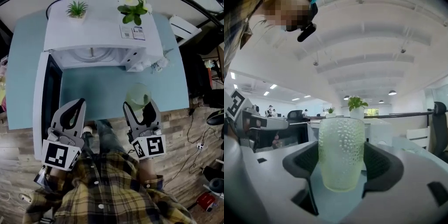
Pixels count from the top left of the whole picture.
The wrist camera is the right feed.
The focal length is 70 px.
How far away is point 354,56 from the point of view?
7.771 feet

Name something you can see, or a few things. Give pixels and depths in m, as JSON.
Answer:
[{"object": "cup", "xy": [341, 151], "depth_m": 0.070}]

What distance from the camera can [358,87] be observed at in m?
4.583

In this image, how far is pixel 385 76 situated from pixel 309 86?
4559 millimetres

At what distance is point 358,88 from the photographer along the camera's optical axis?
4661 mm

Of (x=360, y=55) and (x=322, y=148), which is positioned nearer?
(x=322, y=148)

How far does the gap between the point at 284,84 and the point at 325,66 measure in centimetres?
223.0

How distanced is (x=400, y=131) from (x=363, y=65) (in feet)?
11.581

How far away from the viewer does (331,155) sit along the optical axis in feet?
0.238

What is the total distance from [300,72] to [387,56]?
4.175 m

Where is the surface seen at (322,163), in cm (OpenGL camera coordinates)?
(-1.9, -7.0, -7.7)

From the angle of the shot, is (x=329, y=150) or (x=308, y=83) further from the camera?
(x=308, y=83)

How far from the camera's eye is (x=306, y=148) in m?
0.068

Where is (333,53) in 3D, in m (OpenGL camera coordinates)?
(-0.173, 2.508, -2.249)

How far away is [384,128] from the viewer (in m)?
0.168

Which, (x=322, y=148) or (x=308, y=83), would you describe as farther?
(x=308, y=83)

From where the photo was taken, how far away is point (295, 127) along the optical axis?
30.9cm

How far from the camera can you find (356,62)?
107.10 inches
